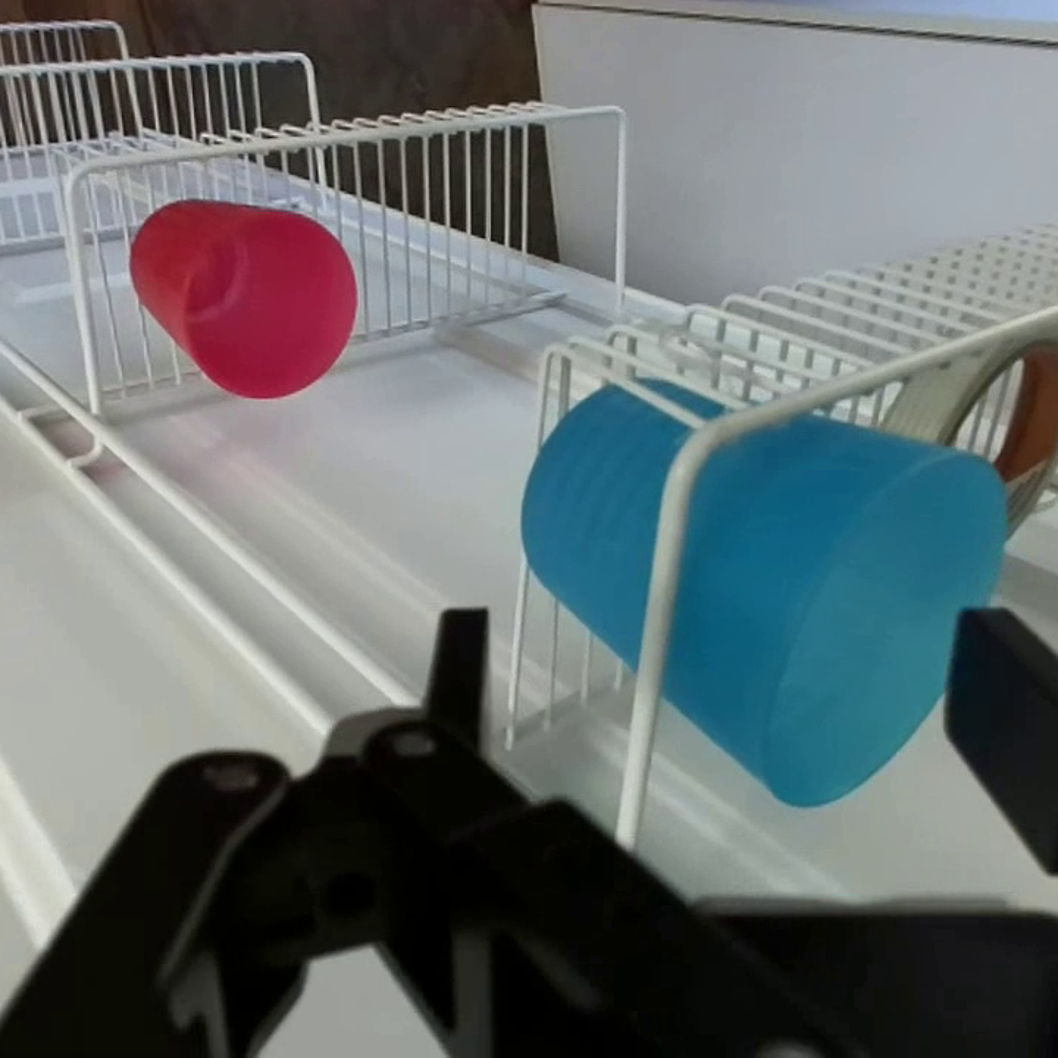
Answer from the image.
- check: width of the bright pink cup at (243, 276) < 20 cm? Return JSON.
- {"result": true}
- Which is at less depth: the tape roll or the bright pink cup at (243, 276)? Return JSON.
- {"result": "tape roll"}
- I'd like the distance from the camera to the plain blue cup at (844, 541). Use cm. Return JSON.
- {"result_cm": 20}
